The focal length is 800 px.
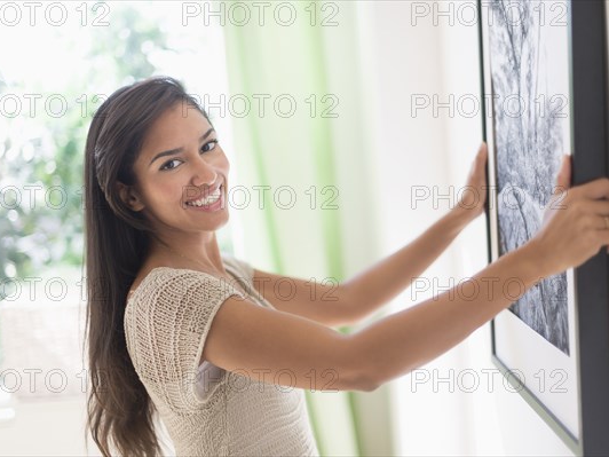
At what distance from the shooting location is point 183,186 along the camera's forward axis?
1.42 meters

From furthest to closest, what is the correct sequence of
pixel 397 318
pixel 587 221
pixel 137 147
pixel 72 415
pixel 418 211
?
pixel 72 415, pixel 418 211, pixel 137 147, pixel 397 318, pixel 587 221

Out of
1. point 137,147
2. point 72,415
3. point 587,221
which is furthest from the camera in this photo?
point 72,415

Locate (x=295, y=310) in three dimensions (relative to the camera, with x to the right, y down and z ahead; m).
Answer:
(-0.02, 0.18, 1.80)

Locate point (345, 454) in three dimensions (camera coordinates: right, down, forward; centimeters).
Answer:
(12, 65, 233)

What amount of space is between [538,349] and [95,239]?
0.80 m

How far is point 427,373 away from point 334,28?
1.00 metres

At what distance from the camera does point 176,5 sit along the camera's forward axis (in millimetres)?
2507

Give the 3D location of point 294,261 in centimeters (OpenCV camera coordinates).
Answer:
(-3, 10, 231)

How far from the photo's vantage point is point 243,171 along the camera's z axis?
2.29 m

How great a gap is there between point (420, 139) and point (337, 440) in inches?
35.9

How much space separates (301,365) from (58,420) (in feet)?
5.12

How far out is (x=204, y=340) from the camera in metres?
1.26

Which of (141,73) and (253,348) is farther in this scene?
(141,73)

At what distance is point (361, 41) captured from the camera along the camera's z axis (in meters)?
2.19

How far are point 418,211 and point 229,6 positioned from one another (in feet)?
2.65

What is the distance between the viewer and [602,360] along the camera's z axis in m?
0.95

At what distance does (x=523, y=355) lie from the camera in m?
1.28

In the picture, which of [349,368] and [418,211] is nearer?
[349,368]

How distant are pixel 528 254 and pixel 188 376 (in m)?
0.59

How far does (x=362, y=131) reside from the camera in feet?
7.50

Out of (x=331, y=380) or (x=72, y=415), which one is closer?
(x=331, y=380)

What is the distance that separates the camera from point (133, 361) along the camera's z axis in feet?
4.61
